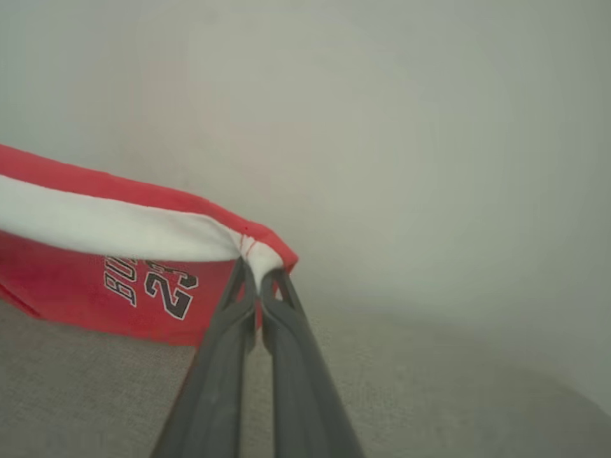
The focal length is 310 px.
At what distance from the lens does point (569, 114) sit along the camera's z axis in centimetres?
28.6

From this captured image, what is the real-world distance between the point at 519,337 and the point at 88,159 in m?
0.606

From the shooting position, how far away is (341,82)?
302 mm

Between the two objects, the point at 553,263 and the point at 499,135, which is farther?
the point at 553,263

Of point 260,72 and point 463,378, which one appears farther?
point 260,72

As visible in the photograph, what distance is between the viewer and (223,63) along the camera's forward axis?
30.8 centimetres

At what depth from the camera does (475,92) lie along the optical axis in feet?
0.950

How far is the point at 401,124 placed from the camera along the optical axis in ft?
1.022

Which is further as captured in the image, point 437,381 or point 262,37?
point 262,37

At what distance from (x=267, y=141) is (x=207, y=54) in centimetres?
10.0

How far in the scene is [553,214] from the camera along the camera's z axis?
32.9cm

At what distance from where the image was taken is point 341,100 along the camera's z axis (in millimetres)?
309

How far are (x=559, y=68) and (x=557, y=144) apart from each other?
6.4 centimetres

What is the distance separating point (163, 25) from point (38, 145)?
0.840ft

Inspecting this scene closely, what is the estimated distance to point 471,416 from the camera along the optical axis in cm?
22.9

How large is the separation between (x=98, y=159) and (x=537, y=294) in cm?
56.3

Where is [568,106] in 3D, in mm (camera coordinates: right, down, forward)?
(220, -103, 283)

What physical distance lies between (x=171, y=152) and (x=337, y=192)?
0.203m

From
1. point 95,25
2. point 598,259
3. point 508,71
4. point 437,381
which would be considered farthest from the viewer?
point 598,259

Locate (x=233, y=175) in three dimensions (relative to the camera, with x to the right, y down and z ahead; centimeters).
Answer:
(-8.5, -6.4, 36.5)

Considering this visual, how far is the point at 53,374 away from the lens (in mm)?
158

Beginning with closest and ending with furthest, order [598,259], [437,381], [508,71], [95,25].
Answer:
1. [437,381]
2. [508,71]
3. [95,25]
4. [598,259]

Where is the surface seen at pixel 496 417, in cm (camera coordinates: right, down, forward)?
(14.6, 14.4, 23.6)
